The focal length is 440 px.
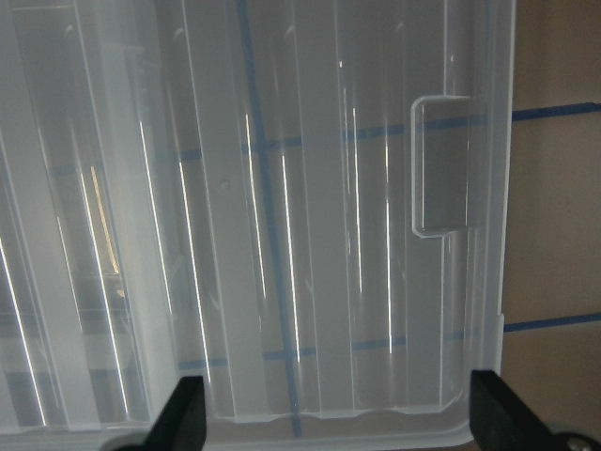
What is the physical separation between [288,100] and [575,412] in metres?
0.514

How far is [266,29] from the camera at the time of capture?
1.363 feet

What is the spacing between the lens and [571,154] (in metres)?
0.456

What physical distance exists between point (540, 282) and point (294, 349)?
0.289m

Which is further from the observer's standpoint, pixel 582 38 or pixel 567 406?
pixel 567 406

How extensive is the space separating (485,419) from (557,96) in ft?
1.357

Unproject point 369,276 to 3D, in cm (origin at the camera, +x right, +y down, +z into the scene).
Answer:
(7.4, 5.7, 48.4)

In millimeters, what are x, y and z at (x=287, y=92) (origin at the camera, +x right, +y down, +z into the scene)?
(-14, -131, 431)

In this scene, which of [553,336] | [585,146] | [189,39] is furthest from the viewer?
[553,336]

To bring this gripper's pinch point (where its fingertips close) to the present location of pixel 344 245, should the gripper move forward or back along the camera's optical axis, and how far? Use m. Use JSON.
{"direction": "forward", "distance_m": 0.313}

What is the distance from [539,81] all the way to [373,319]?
0.994 ft

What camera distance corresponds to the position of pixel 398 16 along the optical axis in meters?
0.417

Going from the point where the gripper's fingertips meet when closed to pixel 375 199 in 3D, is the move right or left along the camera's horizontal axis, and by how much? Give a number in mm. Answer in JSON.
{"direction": "right", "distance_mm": 65}

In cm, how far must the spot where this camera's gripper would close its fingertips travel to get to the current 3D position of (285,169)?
31.3

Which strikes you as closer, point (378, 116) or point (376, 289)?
point (378, 116)

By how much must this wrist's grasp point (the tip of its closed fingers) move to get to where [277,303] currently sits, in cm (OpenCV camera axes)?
(-3.9, 3.0, 32.6)

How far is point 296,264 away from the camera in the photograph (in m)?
0.476

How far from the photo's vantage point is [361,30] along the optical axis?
41.9cm

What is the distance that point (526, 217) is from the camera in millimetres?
473

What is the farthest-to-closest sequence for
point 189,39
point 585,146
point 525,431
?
point 585,146 > point 189,39 > point 525,431

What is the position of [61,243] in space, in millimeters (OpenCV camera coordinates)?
(-240, 18, 435)

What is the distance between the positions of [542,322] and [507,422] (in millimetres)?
452

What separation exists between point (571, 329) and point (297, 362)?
12.73 inches

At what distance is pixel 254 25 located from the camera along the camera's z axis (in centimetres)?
41.4

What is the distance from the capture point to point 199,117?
0.432 meters

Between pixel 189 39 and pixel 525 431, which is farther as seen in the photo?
pixel 189 39

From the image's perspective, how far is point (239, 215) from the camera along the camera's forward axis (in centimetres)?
45.9
